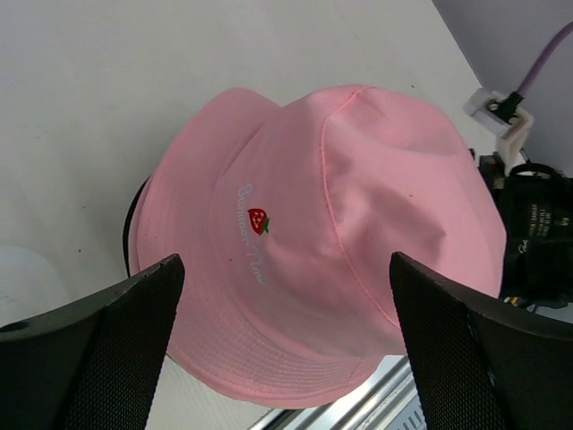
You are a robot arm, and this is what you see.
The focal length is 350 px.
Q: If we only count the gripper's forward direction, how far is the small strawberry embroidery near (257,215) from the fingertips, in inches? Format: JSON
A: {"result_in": 1.6}
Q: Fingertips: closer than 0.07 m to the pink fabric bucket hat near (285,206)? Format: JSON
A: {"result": true}
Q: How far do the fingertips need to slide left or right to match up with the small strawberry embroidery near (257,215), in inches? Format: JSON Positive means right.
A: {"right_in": -0.6}
